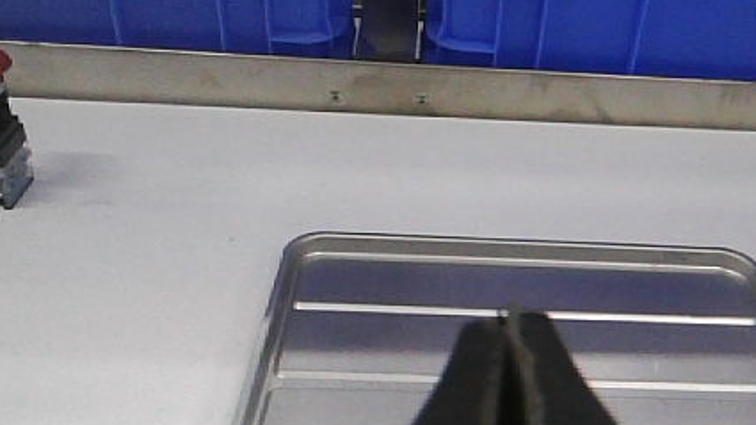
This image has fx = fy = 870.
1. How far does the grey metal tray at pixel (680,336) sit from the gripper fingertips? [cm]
The gap is 30.4 centimetres.
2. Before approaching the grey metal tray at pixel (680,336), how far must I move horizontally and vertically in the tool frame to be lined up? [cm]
You'd move 8.2 centimetres to the right and 15.4 centimetres down.
